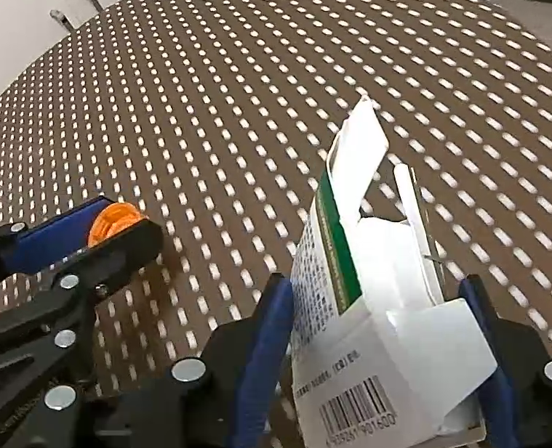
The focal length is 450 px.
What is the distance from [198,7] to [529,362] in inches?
12.83

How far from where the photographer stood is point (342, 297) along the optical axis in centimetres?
10.0

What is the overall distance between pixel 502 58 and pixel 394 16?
0.241ft

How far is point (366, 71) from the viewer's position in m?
0.22

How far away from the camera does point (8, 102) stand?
0.37 metres

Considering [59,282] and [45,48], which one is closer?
[59,282]

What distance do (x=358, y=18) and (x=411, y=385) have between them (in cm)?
23.0

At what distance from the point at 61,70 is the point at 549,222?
1.250ft

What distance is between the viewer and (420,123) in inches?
7.71

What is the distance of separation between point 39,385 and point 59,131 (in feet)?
0.80

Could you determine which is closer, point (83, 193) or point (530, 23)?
point (83, 193)

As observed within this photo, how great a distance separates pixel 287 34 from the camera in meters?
0.26

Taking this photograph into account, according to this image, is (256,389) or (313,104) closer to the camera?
(256,389)

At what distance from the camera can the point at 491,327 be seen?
8.8 centimetres

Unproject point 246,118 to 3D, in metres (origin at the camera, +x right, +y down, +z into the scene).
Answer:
(-0.016, -0.056, 0.236)

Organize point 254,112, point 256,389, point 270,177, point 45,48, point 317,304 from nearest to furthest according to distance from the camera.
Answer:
point 256,389 < point 317,304 < point 270,177 < point 254,112 < point 45,48

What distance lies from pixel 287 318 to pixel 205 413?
44 mm

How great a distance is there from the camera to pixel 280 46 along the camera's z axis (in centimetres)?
25.6

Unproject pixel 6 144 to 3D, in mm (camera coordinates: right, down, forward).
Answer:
(-234, -57, 328)

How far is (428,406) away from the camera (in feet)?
0.24

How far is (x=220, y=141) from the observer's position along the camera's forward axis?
23.4 centimetres

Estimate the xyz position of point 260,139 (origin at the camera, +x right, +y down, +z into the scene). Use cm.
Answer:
(-0.9, -4.3, 22.6)

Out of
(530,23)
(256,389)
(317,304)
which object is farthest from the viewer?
(530,23)
